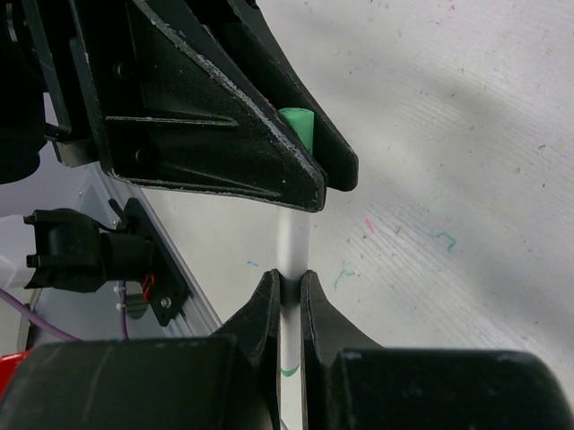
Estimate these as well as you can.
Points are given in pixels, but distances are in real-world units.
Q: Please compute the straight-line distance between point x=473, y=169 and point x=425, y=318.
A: 110 millimetres.
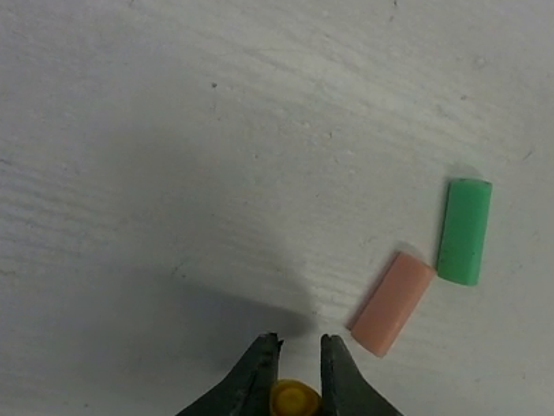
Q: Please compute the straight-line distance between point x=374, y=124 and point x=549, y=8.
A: 61 millimetres.
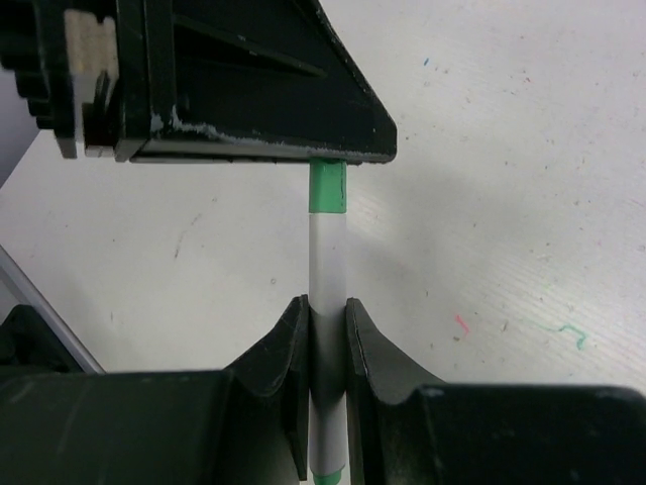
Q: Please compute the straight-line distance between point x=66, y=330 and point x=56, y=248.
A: 89 millimetres.
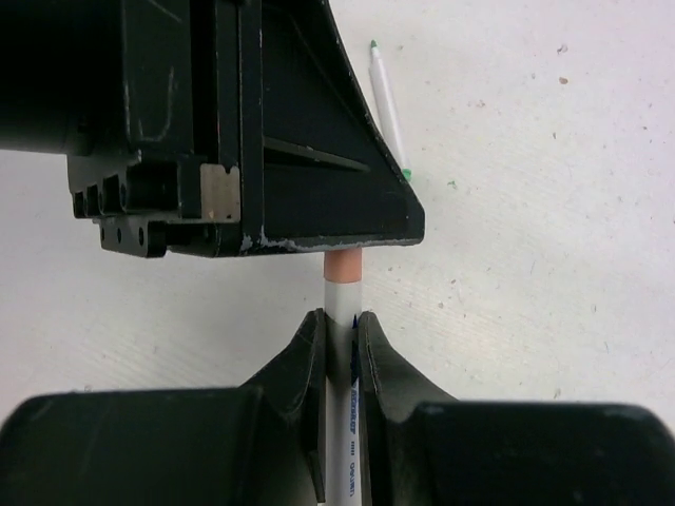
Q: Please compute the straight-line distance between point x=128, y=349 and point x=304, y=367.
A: 211 millimetres.
